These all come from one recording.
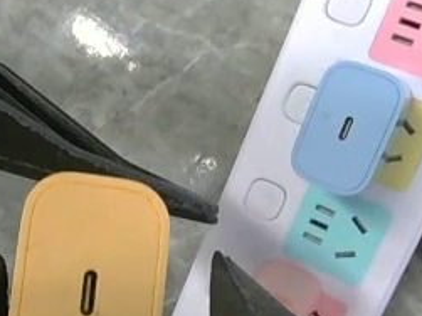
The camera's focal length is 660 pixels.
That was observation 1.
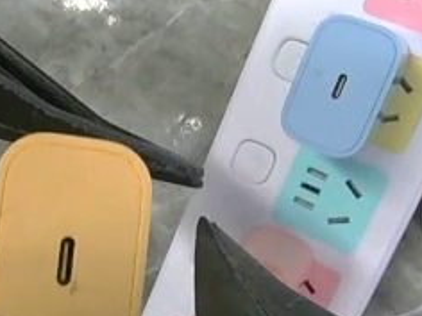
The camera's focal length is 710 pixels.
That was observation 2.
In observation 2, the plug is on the right.
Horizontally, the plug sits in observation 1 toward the right.
